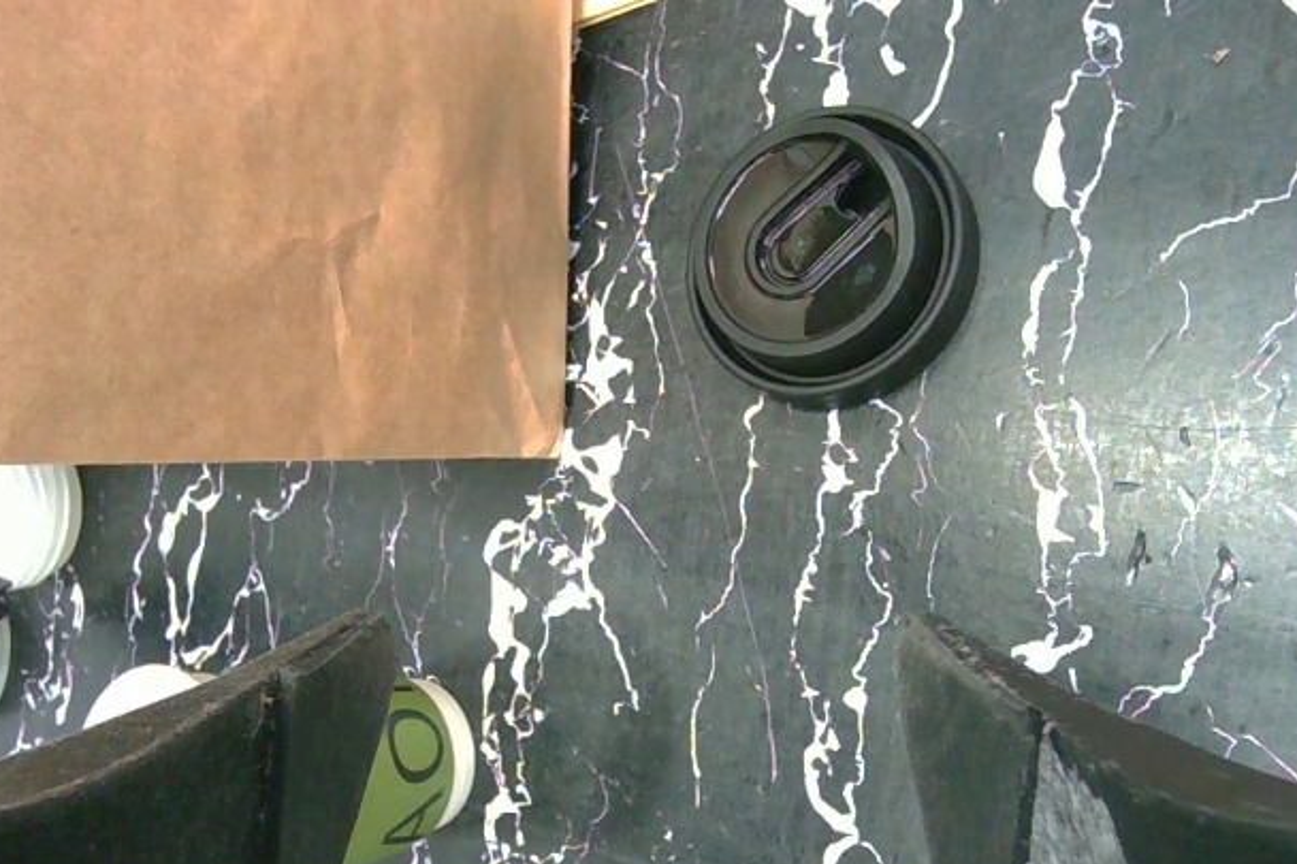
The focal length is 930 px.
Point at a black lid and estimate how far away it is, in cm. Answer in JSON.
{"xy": [839, 233], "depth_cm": 26.7}
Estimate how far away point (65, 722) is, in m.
0.50
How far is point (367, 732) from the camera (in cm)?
14.0
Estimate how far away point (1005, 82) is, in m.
0.27
